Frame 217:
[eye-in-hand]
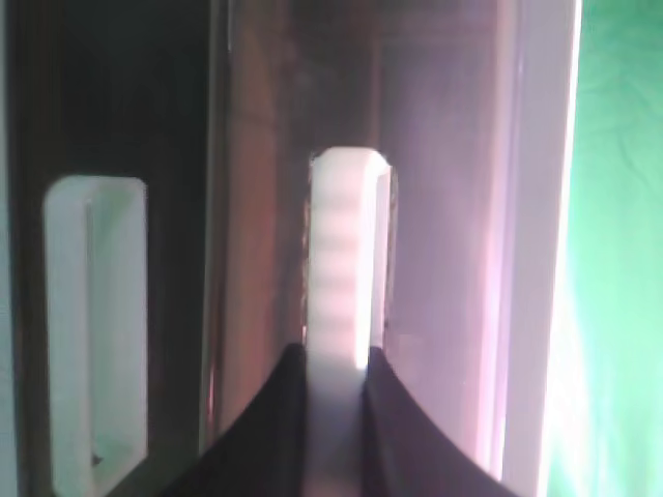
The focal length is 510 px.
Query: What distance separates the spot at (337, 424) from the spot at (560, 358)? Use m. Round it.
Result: 0.33
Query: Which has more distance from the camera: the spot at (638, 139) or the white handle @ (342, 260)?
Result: spot at (638, 139)
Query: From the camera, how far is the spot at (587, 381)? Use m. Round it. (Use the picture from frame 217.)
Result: 0.37
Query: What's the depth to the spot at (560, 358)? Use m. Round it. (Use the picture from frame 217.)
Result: 0.37
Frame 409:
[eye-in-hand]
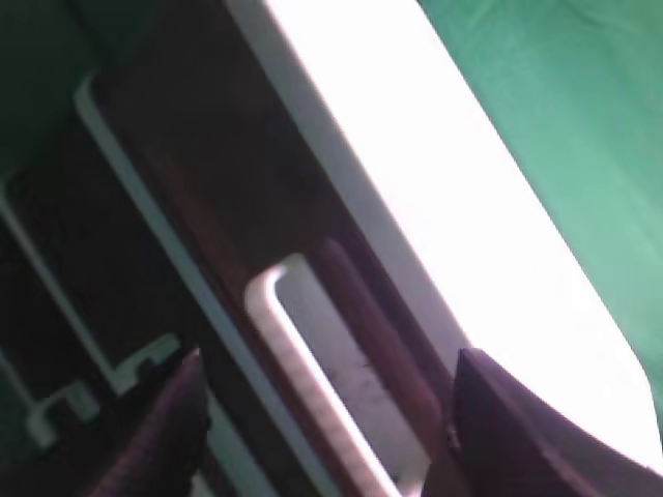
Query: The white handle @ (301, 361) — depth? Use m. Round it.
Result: 0.19
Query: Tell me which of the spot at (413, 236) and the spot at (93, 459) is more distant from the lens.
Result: spot at (413, 236)
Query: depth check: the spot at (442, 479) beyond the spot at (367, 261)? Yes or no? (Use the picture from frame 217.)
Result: no
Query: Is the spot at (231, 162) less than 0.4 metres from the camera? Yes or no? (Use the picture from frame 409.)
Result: yes
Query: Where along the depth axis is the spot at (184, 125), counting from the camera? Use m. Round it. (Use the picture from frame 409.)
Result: 0.21
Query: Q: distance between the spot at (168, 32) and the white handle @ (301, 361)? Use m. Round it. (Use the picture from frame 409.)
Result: 0.14
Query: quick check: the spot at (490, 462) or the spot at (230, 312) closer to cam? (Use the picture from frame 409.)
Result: spot at (490, 462)
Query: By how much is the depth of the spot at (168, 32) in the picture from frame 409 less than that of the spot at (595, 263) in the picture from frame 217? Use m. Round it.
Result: 0.16
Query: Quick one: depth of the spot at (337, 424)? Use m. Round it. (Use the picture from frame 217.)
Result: 0.10
